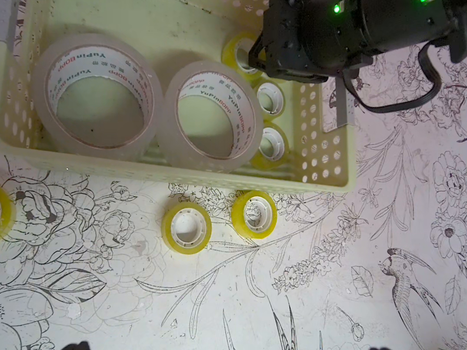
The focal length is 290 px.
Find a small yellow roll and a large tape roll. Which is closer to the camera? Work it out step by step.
Small yellow roll: at (253, 209), depth ≈ 33.0 cm
Large tape roll: at (85, 55), depth ≈ 24.2 cm
Compare the depths: 24.2 < 33.0
Closer: large tape roll
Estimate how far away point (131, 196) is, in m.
0.277
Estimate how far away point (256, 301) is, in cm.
31.7
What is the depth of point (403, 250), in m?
0.423
